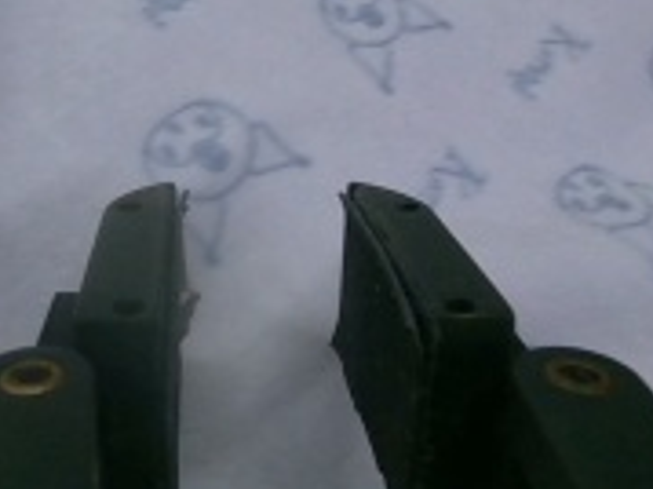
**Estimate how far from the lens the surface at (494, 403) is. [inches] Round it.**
It's roughly 3 inches from the lens.

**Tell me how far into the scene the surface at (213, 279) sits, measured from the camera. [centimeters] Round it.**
The surface at (213, 279) sits about 11 centimeters away.

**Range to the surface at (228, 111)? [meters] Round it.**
Somewhere near 0.13 meters.

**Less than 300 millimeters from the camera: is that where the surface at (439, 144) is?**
Yes

